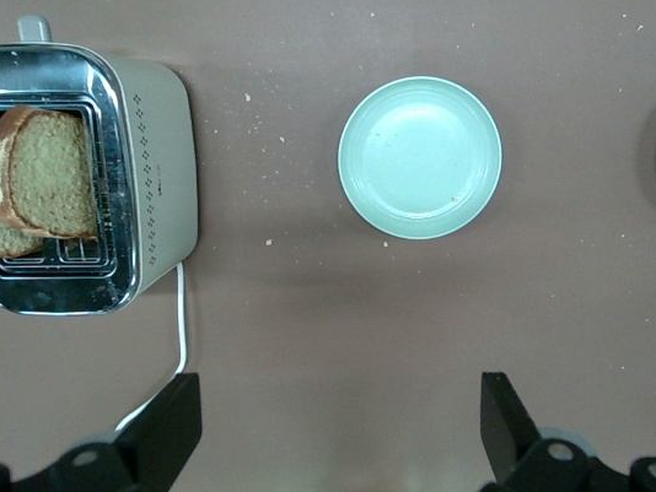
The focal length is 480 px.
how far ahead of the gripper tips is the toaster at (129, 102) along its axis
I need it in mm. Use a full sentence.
In the gripper's forward direction, the gap from the tips to the toaster at (129, 102) measures 274 mm.

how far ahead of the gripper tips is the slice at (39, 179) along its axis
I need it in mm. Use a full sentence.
In the gripper's forward direction, the gap from the tips to the slice at (39, 179) measures 229 mm.

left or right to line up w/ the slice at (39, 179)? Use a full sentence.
To grasp the slice at (39, 179), the jaws have to slide left.

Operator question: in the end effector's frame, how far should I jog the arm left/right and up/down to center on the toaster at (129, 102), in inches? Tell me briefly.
You'd move 8.2 in left and 5.1 in up.

